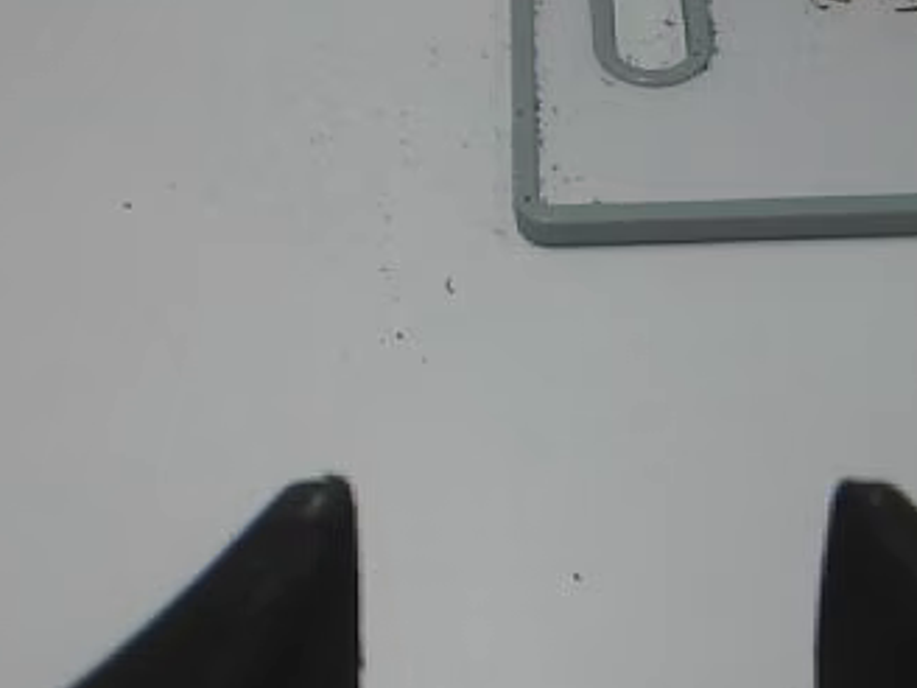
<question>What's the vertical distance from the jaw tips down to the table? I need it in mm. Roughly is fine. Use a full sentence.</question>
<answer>The tool tip's height over the table is 214 millimeters.</answer>
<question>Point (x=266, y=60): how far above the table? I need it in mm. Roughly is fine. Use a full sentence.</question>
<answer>Measured up from the table, point (x=266, y=60) is at 0 millimeters.</answer>
